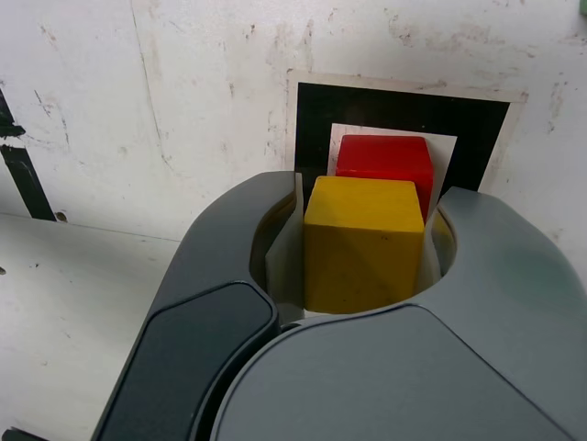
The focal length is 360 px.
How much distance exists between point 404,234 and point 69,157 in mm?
210

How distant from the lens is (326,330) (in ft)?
0.205

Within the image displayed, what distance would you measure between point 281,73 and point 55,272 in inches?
9.73

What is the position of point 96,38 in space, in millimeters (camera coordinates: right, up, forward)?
(-96, 90, 175)

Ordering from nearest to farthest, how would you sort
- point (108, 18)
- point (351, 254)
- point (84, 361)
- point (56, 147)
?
1. point (351, 254)
2. point (108, 18)
3. point (56, 147)
4. point (84, 361)

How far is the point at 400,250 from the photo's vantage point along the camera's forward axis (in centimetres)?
11.0

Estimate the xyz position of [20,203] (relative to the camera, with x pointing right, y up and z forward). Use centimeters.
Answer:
(-19.1, 1.2, 25.1)

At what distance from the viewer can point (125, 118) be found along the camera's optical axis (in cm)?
19.8

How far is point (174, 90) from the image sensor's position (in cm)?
18.3

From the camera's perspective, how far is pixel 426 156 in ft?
0.508

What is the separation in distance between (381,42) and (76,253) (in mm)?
254

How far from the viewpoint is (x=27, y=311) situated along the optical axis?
0.328 metres

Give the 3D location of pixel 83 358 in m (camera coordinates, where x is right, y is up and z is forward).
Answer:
(-0.209, -0.138, 0.357)

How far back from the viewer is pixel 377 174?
0.145 meters

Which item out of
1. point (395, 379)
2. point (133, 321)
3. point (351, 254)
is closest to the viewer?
point (395, 379)

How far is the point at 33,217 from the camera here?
0.256 meters

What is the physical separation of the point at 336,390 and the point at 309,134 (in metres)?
0.147

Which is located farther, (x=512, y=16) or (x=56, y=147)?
(x=56, y=147)

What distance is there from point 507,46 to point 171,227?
8.07 inches

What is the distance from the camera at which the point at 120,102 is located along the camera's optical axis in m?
0.193

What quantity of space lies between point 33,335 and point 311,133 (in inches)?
13.82

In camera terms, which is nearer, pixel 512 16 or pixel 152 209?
pixel 512 16

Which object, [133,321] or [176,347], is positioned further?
[133,321]
